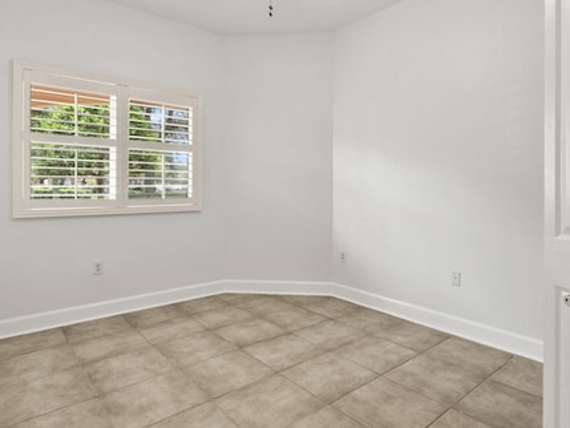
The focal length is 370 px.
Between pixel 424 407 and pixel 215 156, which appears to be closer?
pixel 424 407

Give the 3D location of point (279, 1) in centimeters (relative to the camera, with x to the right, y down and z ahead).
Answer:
(-4, -196, 331)

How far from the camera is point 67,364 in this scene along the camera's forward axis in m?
2.66

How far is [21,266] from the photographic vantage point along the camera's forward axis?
3209 millimetres

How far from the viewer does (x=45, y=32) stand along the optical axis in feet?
10.4

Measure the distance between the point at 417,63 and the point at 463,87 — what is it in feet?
1.70

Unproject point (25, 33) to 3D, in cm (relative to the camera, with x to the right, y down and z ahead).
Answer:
(-207, -146, 308)

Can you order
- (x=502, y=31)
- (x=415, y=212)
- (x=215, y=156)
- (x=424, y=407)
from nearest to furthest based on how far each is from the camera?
(x=424, y=407)
(x=502, y=31)
(x=415, y=212)
(x=215, y=156)

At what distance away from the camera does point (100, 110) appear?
3454 mm

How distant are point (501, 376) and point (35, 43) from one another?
4244mm

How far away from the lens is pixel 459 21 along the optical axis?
282 centimetres

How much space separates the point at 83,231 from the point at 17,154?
79 centimetres

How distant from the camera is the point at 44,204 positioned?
327 centimetres

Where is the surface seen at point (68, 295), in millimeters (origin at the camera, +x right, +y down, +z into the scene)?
(-1833, 682, 3422)

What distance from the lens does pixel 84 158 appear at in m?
3.41

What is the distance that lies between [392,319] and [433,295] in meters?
0.44

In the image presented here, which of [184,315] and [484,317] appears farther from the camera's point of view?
[184,315]

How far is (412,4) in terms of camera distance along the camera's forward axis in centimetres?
315

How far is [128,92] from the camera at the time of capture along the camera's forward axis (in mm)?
3568

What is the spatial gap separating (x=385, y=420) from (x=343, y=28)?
11.6 feet

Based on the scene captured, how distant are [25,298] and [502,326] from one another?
3730mm

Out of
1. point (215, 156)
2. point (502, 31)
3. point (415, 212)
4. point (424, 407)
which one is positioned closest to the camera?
point (424, 407)

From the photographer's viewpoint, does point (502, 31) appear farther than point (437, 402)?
Yes
